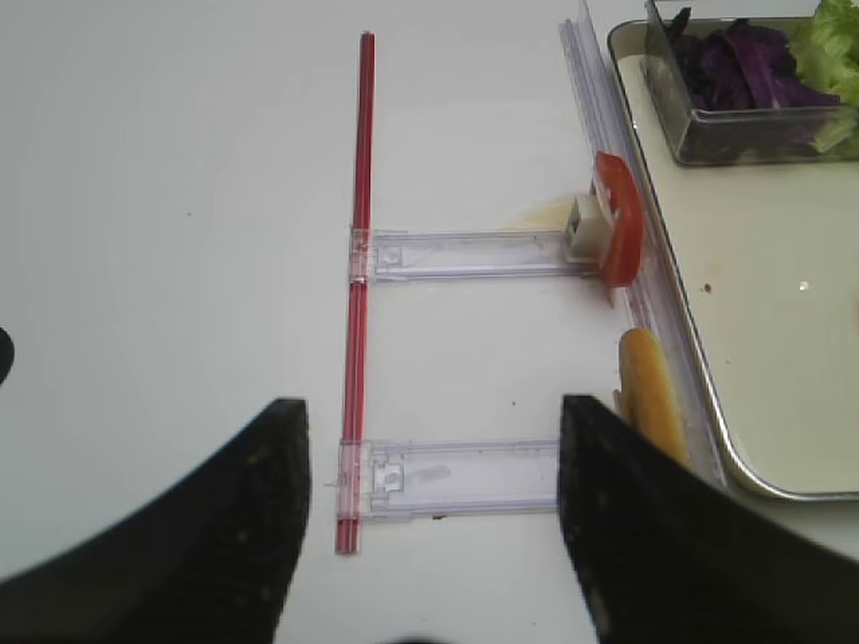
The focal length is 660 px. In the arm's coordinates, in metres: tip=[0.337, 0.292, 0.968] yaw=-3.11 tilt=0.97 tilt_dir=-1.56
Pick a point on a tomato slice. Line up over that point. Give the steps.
Tomato slice: at (618, 235)
Spot straight below the gripper: (422, 619)
Gap right in the image ≈ 0.107 m
Gap up in the image ≈ 0.179 m
Image right, in the arm's axes = (cos(yaw), sin(yaw)) = (cos(-3.11), sin(-3.11)) = (-1.000, -0.032)
Image up, in the arm's axes = (-sin(yaw), cos(yaw)) = (0.032, -1.000)
Move = gap right · image right + gap up · image up = 0.107 · (-1.000, -0.032) + 0.179 · (0.032, -1.000) = (-0.101, -0.182) m
New position = tip + move = (0.337, 0.292) + (-0.101, -0.182) = (0.236, 0.110) m
Distance to move = √((-0.101)² + (-0.182)²) = 0.208 m
Lined up already (within 0.02 m)? 0.208 ≥ 0.02, so no
